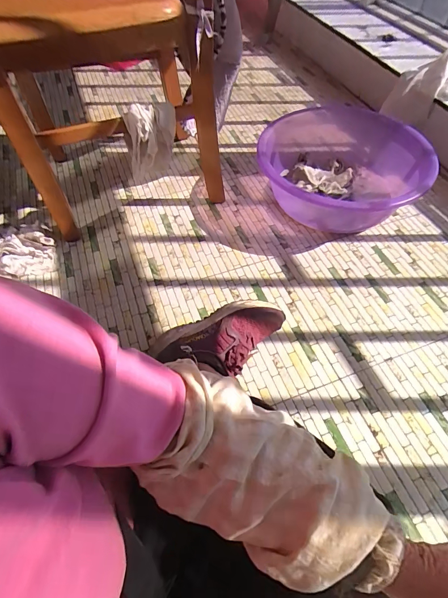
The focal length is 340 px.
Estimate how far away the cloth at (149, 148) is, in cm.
71.1
